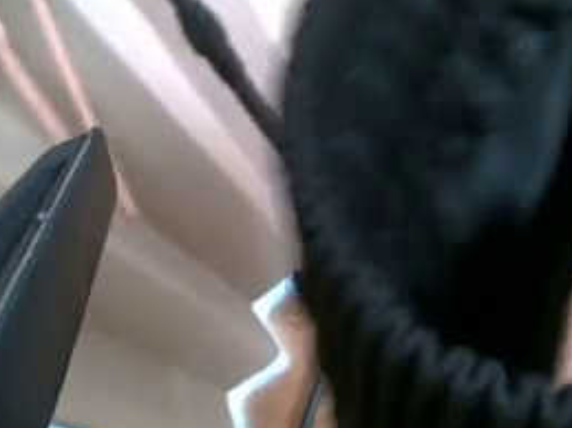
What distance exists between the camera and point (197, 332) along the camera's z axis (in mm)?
1130

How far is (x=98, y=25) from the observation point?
804 mm

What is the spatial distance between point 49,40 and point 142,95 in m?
0.152

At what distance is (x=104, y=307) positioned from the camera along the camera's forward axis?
961mm

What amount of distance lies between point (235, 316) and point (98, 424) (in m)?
0.332

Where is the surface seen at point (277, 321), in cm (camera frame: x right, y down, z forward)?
(-1.5, 20.2, 138.4)

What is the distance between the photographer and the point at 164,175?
1012 mm

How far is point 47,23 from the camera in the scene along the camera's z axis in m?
0.748

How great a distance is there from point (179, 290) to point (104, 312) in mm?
114

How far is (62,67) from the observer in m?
0.796

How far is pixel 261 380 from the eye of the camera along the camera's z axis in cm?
135.2

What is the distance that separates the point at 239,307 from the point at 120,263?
14.90 inches

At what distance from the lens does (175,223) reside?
1096 millimetres

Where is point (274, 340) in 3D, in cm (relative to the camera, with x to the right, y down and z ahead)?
(-1.9, 23.6, 136.4)

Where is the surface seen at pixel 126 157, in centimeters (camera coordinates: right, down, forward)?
(-20.4, -7.3, 94.4)

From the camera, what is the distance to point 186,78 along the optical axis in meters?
1.042

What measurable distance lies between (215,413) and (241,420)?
95mm
